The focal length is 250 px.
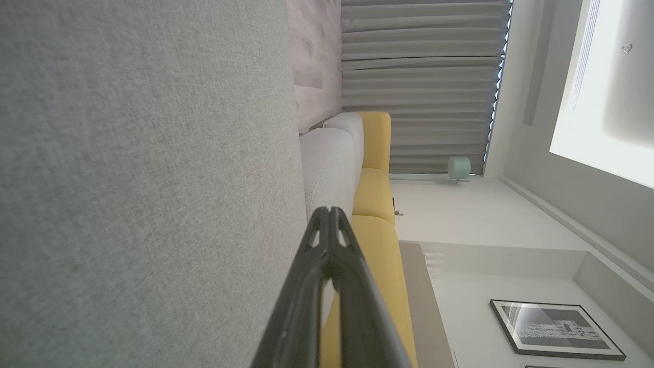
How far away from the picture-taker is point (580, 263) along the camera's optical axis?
180.8 centimetres

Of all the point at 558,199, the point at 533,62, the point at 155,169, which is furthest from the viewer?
the point at 533,62

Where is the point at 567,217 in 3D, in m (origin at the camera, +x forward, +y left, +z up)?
(2.180, -2.195, -0.212)

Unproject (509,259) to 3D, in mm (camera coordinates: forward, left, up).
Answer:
(1892, -1418, -505)

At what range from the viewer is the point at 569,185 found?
2258 millimetres

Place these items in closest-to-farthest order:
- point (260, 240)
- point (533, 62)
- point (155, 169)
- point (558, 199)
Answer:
point (155, 169) → point (260, 240) → point (558, 199) → point (533, 62)

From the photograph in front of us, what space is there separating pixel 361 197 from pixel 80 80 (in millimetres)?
1956

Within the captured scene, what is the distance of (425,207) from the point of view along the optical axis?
2551 mm

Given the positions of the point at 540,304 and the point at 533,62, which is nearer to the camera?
the point at 540,304

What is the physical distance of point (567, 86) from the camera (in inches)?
89.49

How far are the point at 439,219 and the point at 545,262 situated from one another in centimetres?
83.9

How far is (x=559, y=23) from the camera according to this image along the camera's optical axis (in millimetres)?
2403

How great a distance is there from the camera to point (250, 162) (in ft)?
0.686

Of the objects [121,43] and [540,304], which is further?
[540,304]

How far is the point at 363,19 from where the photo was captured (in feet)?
9.932

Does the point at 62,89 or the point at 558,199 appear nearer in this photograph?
the point at 62,89

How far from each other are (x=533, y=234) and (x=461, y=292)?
852 mm

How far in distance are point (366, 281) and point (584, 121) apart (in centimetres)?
330.6

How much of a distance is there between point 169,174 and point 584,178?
307.7cm

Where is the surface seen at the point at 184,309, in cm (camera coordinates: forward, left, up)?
(14.3, 8.3, -6.7)

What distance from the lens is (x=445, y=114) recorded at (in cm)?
328.2

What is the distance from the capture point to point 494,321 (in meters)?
1.556

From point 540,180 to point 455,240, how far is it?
1.576m
